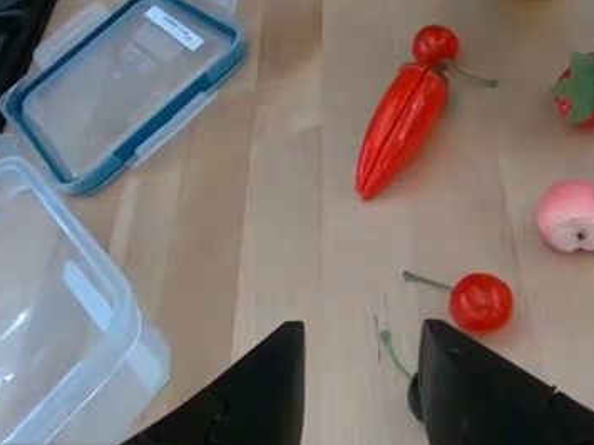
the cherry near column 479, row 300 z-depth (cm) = 21
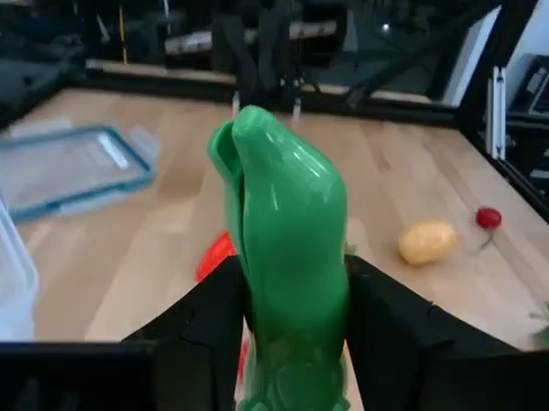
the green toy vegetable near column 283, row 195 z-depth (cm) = 8
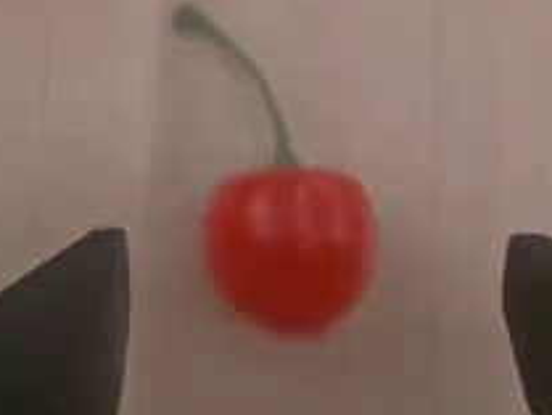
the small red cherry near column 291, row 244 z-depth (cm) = 12
